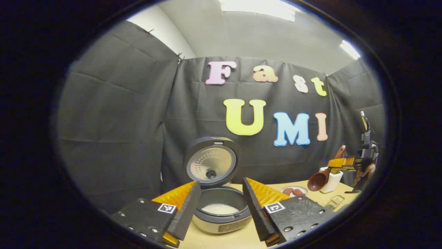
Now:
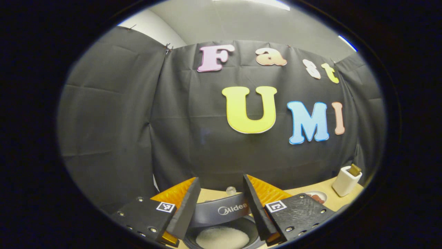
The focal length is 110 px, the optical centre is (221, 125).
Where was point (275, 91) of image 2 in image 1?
[264, 104]
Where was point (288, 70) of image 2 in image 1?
[278, 85]
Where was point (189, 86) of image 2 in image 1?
[198, 96]
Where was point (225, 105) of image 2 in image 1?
[225, 112]
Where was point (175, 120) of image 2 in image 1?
[185, 122]
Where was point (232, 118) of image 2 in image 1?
[230, 123]
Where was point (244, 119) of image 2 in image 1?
[239, 124]
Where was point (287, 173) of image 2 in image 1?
[271, 169]
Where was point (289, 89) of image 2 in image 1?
[277, 101]
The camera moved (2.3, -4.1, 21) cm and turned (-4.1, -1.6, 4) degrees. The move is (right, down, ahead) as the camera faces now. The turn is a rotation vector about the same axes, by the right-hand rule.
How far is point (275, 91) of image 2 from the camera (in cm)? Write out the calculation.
In image 1: (264, 104)
Lens distortion: too large to triangulate
Depth ≈ 62.3 cm
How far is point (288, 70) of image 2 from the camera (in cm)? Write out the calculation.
In image 1: (278, 85)
Lens distortion: too large to triangulate
Depth ≈ 63.0 cm
